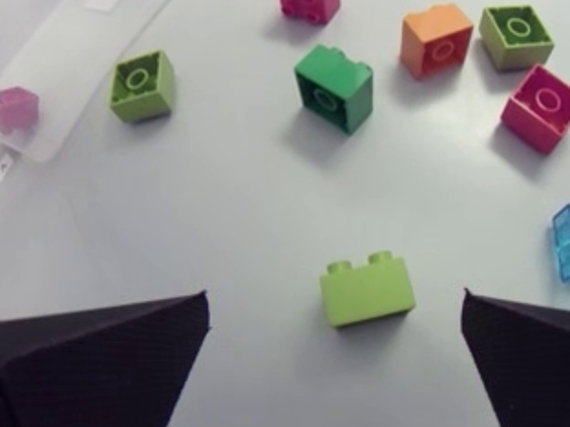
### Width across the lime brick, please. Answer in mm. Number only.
20

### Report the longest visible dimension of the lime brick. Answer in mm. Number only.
32

